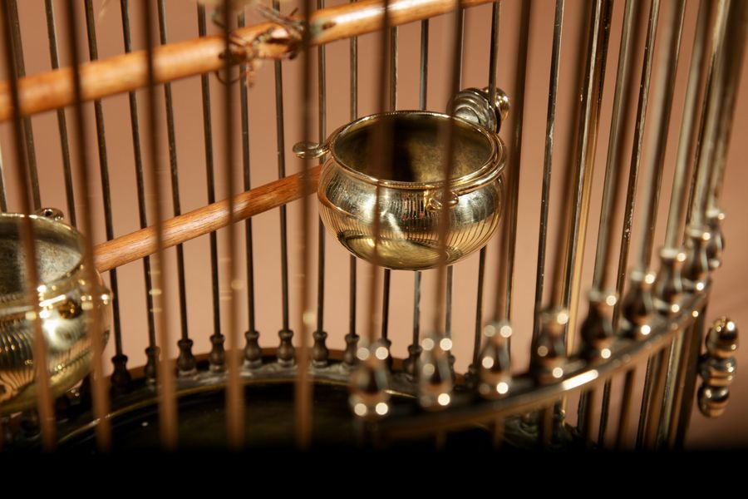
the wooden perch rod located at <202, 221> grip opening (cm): 0.7
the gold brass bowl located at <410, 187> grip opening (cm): 4.5
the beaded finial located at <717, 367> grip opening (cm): 0.8
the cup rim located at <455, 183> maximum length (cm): 4.3
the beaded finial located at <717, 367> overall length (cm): 2.2
